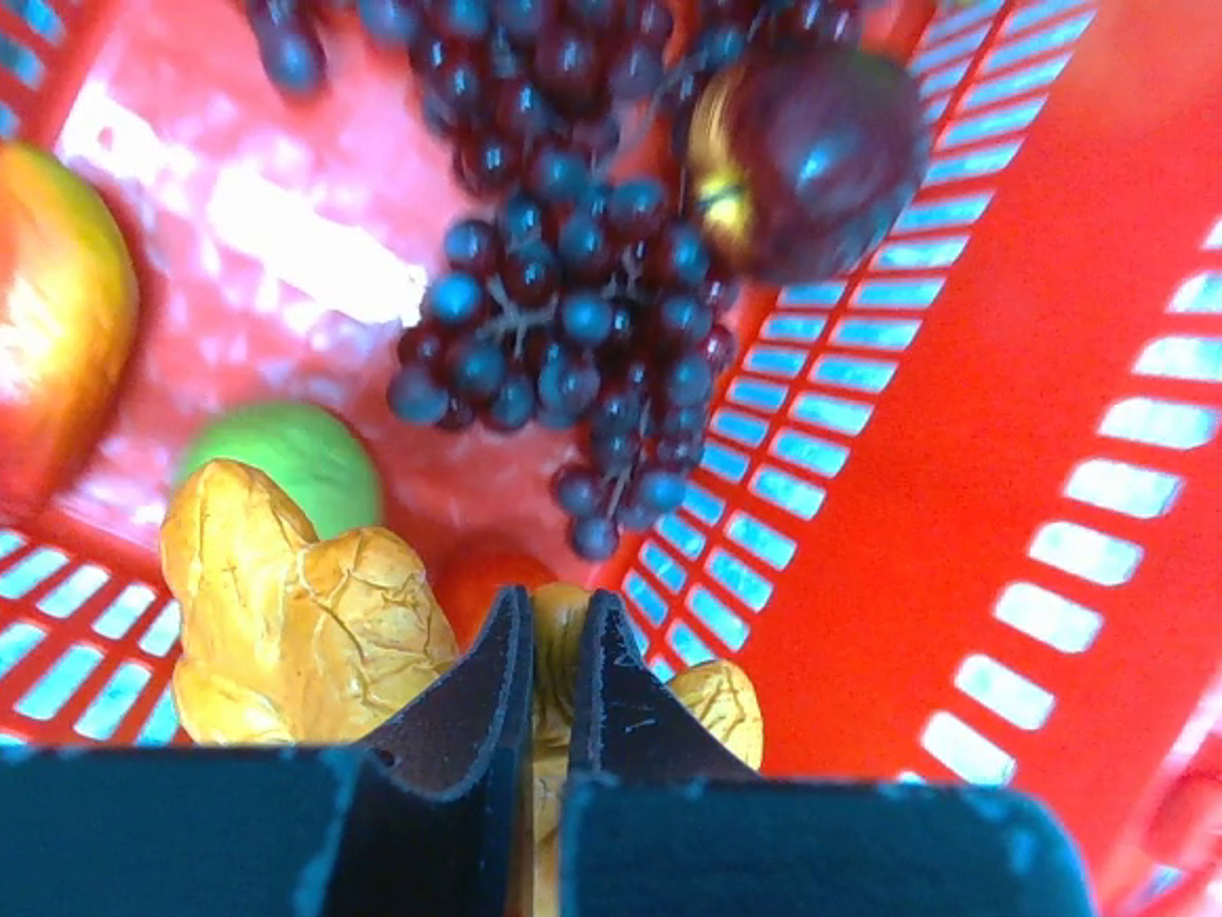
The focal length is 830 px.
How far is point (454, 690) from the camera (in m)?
0.096
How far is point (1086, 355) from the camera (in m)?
0.195
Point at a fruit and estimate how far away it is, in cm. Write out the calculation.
Location: (34, 275)
Edges: (36, 150), (36, 511)
Size in the image = 511 - 150 = 361 px
True size ~ 11.0 cm
Depth = focal length * true size / size in the image = 830 * 11.0 / 361 = 25.3 cm
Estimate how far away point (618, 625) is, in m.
0.124
